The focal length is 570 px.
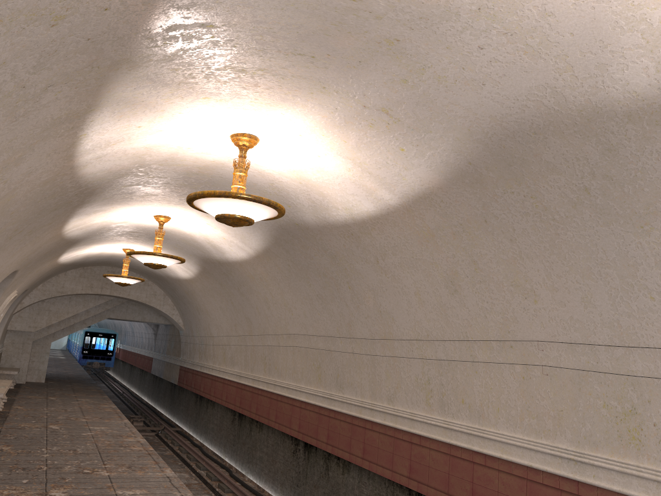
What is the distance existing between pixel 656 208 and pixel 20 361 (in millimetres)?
19708

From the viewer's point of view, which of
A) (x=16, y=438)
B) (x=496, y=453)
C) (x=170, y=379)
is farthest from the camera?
(x=170, y=379)

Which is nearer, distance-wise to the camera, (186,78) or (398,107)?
(186,78)

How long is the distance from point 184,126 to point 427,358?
13.1 ft

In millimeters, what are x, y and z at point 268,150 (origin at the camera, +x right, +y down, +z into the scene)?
(-685, -1069, 6299)

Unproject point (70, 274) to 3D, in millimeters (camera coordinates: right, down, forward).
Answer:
(-8295, 833, 18231)

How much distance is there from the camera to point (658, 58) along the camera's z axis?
3.28 meters

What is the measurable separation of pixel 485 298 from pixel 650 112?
9.14 feet

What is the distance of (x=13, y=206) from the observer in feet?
18.9

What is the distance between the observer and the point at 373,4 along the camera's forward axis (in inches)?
139

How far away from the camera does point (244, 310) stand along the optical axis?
13159 mm

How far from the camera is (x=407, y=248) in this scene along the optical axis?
6686 millimetres

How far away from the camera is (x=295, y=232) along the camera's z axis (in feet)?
27.9

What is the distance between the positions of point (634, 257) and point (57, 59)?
4.16 metres

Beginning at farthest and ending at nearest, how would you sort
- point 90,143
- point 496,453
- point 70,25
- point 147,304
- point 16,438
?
point 147,304
point 16,438
point 496,453
point 90,143
point 70,25

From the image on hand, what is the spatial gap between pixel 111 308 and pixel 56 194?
50.7ft

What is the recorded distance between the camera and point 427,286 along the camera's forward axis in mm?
6772

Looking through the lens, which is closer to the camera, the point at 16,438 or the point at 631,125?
the point at 631,125

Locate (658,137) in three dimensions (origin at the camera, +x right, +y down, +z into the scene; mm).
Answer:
(2110, -708, 3680)

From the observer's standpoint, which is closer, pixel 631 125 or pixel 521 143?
pixel 631 125

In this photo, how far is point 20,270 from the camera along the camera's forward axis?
1083 cm

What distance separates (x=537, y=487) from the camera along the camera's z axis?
17.9 feet

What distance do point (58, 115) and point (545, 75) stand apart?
338cm
